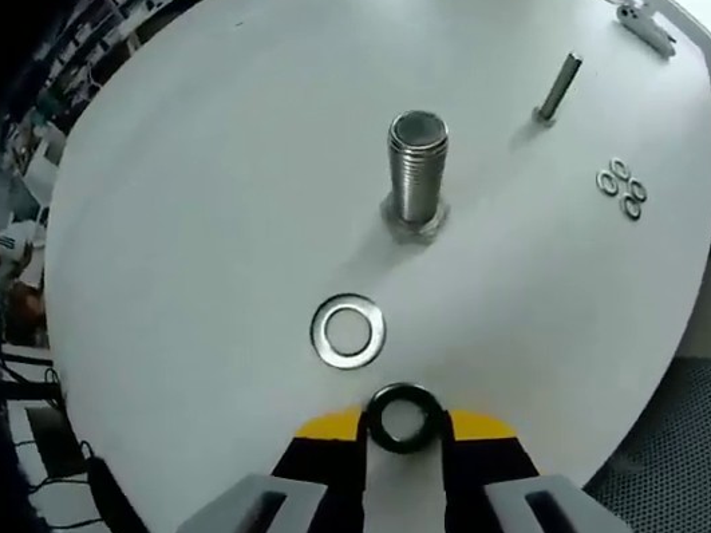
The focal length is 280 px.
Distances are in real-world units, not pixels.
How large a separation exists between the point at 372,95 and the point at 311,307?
0.14m

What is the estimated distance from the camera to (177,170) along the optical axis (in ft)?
0.63

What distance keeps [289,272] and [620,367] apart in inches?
7.62

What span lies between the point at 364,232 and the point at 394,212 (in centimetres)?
1.8

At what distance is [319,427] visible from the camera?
85 mm

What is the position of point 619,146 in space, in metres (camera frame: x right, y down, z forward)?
(0.192, -0.099, 0.130)

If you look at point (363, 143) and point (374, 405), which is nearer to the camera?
point (374, 405)

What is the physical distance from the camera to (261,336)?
0.464 feet

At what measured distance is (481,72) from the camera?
16.4cm

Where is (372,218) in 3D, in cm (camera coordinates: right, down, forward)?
(0.9, -2.5, 14.6)

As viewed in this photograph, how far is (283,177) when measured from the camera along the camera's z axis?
0.540 ft

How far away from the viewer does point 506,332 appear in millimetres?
119

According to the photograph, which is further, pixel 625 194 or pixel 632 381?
pixel 625 194

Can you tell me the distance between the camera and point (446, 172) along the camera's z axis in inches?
5.74

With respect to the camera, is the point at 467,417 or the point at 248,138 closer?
the point at 467,417

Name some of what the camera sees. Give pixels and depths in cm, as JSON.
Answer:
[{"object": "thin stud", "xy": [560, 87], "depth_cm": 11.1}, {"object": "silver washer", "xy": [318, 332], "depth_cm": 13.6}, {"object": "dark washer", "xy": [403, 391], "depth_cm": 11.8}, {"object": "big threaded stud", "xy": [418, 164], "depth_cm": 8.2}, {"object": "white round table", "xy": [193, 226], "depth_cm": 17.1}]

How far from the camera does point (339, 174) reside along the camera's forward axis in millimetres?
157

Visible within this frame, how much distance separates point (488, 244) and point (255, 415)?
153mm
